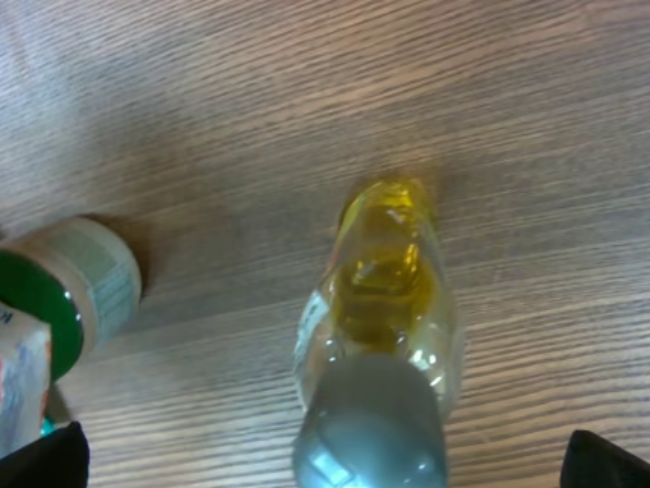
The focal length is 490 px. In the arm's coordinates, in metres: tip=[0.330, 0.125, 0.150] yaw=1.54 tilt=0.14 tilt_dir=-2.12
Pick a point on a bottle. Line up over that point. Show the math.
Bottle: pixel (381, 341)
Where the gripper would land: (323, 453)
Offset right in the image ≈ 0.011 m
Offset up in the image ≈ 0.011 m
Image right, in the arm's axes = (cos(yaw), sin(yaw)) = (cos(1.54), sin(1.54)) = (0.031, 1.000)
Image up, in the arm's axes = (-sin(yaw), cos(yaw)) = (-1.000, 0.031)
Move = offset right × image right + offset up × image up = 0.011 × (0.031, 1.000) + 0.011 × (-1.000, 0.031) = (-0.011, 0.011) m
Target = tip + move = (0.330, 0.125) + (-0.011, 0.011) = (0.319, 0.136) m
Distance to move = √((-0.011)² + 0.011²) = 0.016 m
Lined up before the move (within 0.02 m)? 0.016 < 0.02, so yes
